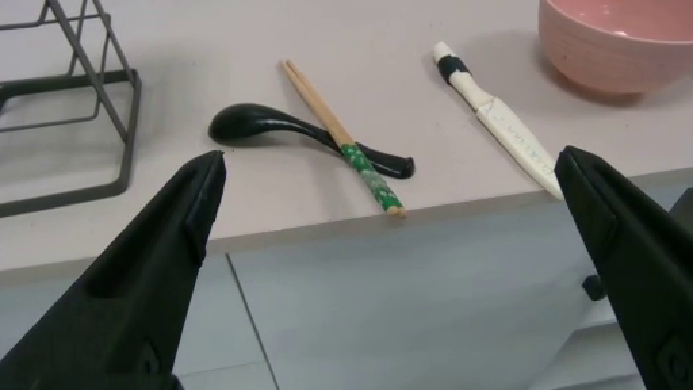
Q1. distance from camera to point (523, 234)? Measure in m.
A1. About 0.361m.

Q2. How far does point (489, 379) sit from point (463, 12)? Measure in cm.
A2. They're about 49.8cm apart.

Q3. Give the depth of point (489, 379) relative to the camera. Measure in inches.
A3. Roughly 25.0in.

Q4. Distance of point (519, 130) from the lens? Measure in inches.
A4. 13.3in or so.

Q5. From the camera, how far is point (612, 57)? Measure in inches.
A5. About 12.9in.

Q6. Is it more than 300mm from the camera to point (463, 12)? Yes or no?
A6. Yes

